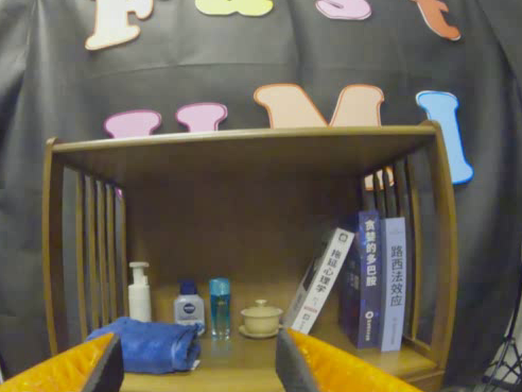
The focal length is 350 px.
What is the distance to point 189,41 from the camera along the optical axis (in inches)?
35.02

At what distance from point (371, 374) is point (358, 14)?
1.191m

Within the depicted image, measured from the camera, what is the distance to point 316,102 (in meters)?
0.871

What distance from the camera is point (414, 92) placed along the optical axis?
0.922m

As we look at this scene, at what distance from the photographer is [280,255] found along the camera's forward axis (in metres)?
0.745

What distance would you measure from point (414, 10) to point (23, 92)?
1.342 metres

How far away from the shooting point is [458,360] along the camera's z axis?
817mm

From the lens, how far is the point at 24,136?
2.399 feet

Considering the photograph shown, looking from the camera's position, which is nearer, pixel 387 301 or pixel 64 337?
pixel 64 337

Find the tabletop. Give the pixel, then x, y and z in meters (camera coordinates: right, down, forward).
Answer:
[247, 380], at (-0.008, 0.295, 0.424)

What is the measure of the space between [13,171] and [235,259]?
0.599m

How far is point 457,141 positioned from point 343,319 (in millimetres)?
677

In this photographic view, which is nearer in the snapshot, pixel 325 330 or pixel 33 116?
pixel 325 330

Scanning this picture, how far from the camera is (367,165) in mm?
645

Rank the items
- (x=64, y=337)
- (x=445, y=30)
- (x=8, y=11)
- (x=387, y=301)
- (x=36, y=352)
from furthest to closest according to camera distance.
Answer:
(x=445, y=30), (x=8, y=11), (x=36, y=352), (x=387, y=301), (x=64, y=337)

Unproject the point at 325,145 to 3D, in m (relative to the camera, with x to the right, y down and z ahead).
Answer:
(0.094, -0.082, 0.493)

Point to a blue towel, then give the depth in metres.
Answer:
(150, 345), 0.442 metres

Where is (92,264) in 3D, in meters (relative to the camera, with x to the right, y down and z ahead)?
(-0.274, 0.132, 0.515)

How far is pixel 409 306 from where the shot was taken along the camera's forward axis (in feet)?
1.684
